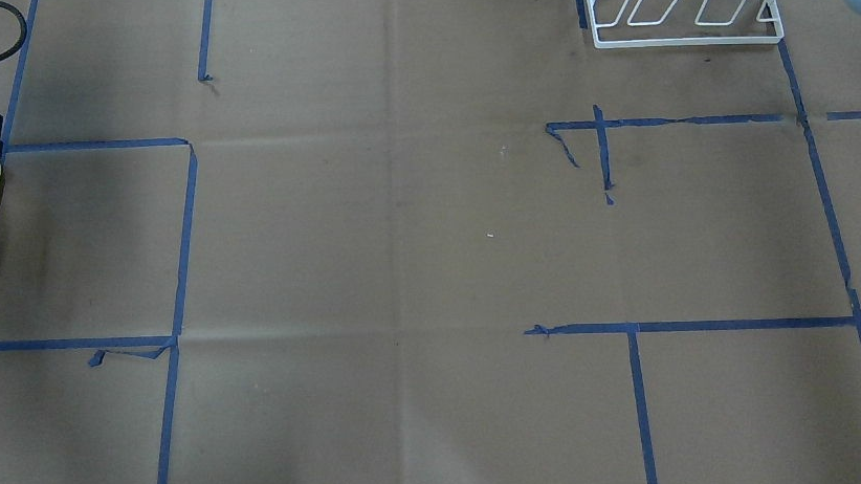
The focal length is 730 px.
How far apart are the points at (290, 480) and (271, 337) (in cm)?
14.3
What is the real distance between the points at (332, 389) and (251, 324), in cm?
11.3
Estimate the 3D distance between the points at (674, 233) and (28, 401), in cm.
72.3
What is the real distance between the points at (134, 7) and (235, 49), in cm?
16.0
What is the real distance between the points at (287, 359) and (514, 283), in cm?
25.9
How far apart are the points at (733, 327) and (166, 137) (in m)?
0.68
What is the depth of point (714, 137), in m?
0.86
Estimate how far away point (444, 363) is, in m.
0.77
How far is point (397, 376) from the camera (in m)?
0.77
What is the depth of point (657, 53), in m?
0.91
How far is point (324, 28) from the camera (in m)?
0.95
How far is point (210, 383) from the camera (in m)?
0.77
